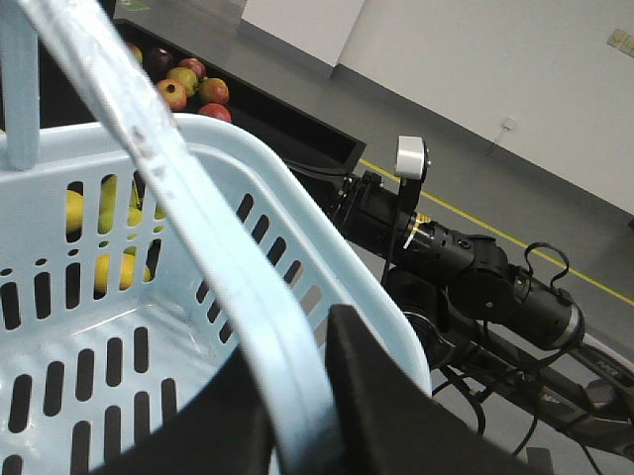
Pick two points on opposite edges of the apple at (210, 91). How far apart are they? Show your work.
True size ≈ 7.1 cm
Edges: (198, 91), (228, 91)
Size in the image = 228 - 198 = 30 px
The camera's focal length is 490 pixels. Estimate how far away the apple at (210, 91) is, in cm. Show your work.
Depth = focal length × true size / size in the image = 490 × 7.1 / 30 = 116.0 cm
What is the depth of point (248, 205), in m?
0.31
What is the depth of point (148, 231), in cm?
32.2
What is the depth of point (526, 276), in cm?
45.6
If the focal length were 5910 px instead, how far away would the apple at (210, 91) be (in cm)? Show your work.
Depth = focal length × true size / size in the image = 5910 × 7.1 / 30 = 1398.7 cm
